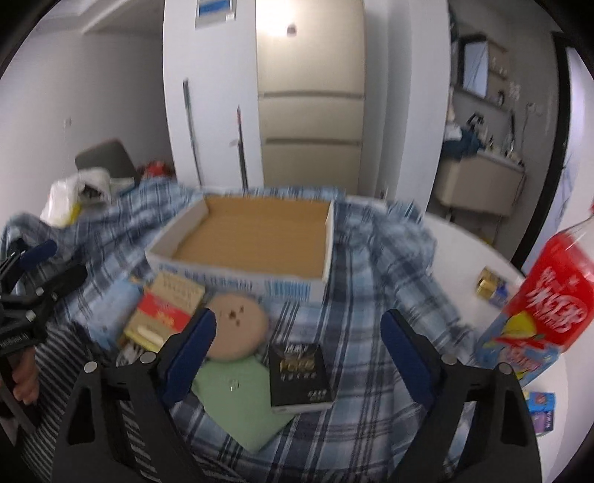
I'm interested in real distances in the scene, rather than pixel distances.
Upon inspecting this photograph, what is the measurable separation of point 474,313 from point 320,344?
219mm

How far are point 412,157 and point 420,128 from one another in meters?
0.177

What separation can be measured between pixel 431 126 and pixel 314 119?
65.8 centimetres

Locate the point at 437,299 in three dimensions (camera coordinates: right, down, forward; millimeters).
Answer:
(158, 57, 216)

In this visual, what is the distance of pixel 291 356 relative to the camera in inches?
7.03

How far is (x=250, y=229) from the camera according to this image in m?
0.373

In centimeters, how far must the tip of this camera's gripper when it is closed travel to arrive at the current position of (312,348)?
7.9

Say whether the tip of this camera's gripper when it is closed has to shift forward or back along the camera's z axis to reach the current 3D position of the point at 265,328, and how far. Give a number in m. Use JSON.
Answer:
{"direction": "forward", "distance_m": 0.083}

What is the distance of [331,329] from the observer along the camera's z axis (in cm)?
22.7

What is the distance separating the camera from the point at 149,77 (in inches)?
79.14

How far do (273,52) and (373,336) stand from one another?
3.846 feet

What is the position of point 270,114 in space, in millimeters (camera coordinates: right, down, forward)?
(-129, -657, 988)

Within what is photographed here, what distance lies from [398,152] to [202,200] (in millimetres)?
1190

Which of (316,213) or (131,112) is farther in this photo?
(131,112)

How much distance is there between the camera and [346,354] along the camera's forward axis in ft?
0.663

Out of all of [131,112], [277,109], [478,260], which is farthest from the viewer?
[131,112]

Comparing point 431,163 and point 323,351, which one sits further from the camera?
point 431,163

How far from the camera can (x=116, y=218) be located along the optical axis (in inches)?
14.95

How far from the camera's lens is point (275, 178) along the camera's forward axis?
1.197 metres

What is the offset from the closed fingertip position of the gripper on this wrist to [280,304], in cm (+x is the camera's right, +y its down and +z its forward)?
(-1.9, 2.7, 12.4)

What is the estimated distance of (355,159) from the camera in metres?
1.081

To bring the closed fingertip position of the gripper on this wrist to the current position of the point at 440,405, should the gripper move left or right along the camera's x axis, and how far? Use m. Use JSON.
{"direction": "right", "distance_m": 0.040}

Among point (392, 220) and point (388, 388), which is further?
point (392, 220)

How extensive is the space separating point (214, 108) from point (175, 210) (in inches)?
55.54

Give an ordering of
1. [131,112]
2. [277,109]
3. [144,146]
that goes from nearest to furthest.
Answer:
[277,109] < [131,112] < [144,146]

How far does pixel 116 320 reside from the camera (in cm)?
17.1

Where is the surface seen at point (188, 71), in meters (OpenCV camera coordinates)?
(-0.810, -1.335, 1.191)
